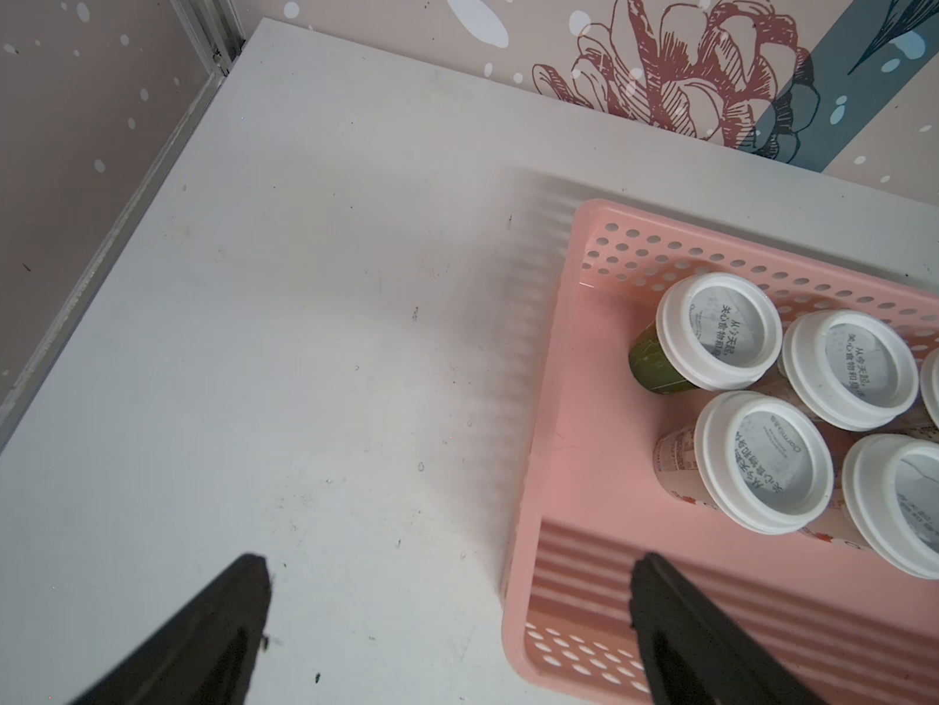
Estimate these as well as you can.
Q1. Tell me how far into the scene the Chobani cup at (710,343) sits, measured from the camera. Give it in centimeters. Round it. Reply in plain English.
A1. Maybe 24 cm.

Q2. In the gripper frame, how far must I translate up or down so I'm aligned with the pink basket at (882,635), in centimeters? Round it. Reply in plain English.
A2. 20 cm down relative to the gripper axis.

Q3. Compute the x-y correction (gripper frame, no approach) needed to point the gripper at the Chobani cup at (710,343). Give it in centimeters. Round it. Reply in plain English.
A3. Move the gripper 16 cm to the right and 2 cm down.

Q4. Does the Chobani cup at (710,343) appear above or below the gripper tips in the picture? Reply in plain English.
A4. In the picture, the Chobani cup at (710,343) is above the gripper tips.

